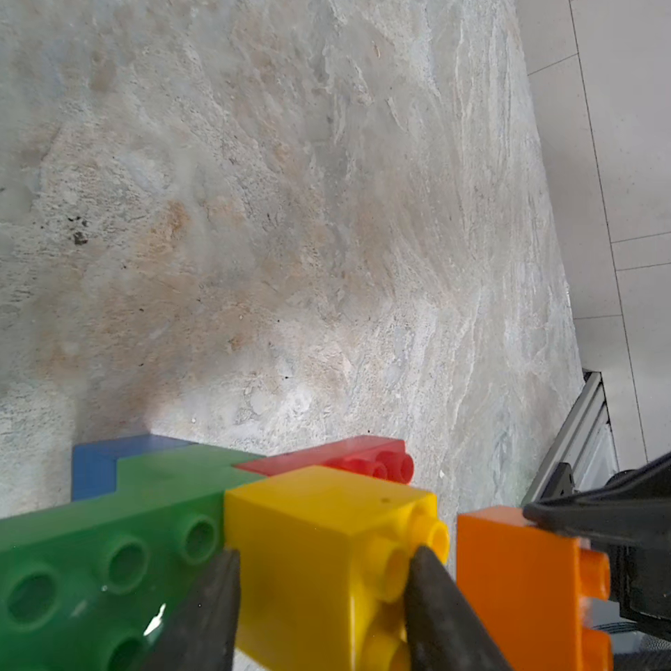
With respect to the fingers, the long green brick at (66, 579) is located on the left.
The yellow brick at (326, 530) sits 19 mm from the gripper's fingertips.
The forward offset of the blue brick at (99, 454) from the gripper's fingertips along the gripper's pointing direction is 58 mm.
Lining my fingers up with the blue brick at (99, 454) takes a sideways move of 76 mm left.
